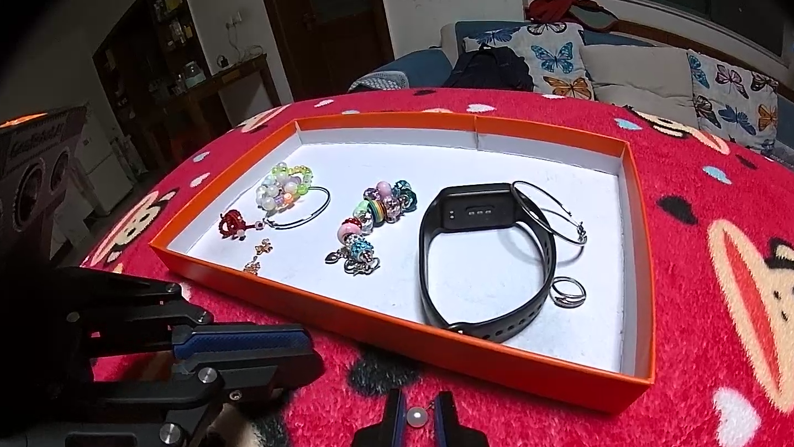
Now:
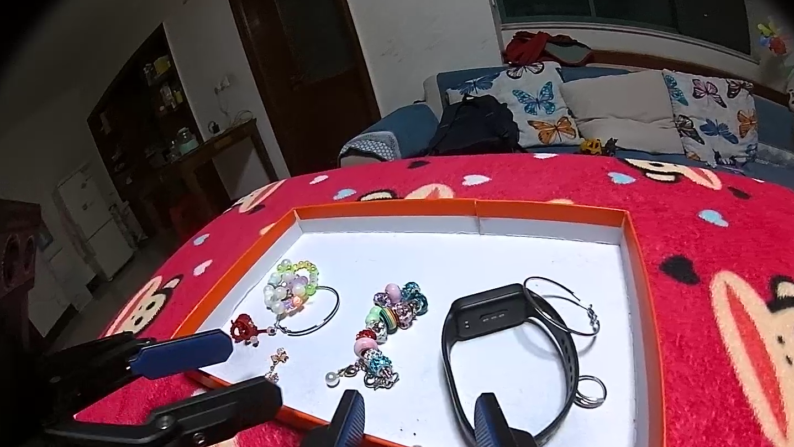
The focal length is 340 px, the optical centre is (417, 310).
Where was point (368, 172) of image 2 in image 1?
[373, 97]
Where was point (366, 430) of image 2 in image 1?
hidden
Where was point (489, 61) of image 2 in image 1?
[511, 15]
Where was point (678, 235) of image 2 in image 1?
[678, 179]
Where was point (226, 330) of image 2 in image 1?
[216, 226]
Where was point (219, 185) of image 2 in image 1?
[223, 117]
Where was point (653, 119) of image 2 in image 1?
[671, 95]
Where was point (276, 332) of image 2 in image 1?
[264, 226]
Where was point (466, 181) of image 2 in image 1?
[470, 108]
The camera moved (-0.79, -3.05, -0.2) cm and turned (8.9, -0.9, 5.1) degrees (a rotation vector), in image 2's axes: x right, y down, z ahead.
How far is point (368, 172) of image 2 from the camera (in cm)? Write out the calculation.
Match in image 1: (373, 97)
Lens distortion: too large to triangulate
Depth ≈ 45.2 cm
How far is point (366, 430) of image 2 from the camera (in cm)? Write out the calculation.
Match in image 1: hidden, so can't triangulate
Depth ≈ 16.0 cm
